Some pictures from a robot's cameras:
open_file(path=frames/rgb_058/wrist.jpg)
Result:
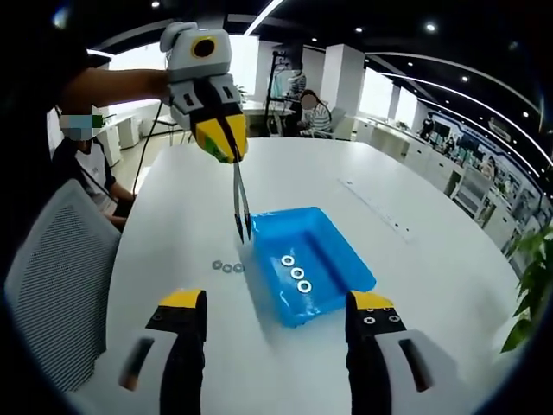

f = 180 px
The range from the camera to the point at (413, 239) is 33.9 centimetres.
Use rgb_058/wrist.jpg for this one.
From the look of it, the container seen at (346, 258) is 24.3 centimetres from the camera.
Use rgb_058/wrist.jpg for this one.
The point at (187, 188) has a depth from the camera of 41.5 centimetres.
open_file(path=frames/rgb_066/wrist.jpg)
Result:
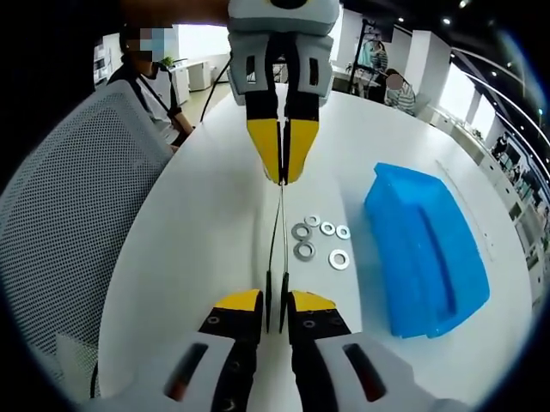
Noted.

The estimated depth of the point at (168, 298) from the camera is 11.4 centimetres.
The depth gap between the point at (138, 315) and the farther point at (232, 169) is 12.0 centimetres.
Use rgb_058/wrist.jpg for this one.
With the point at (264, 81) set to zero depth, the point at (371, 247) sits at -318.6 centimetres.
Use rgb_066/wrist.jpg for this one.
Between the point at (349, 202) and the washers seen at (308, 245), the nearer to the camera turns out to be the washers seen at (308, 245).
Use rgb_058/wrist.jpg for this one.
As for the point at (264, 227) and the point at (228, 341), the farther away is the point at (264, 227).
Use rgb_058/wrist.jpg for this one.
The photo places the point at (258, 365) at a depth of 14.7 centimetres.
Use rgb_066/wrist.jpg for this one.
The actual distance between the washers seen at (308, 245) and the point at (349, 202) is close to 7.9 centimetres.
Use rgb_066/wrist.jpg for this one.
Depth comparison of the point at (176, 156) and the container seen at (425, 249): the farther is the point at (176, 156).
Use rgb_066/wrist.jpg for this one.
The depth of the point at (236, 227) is 16.5 centimetres.
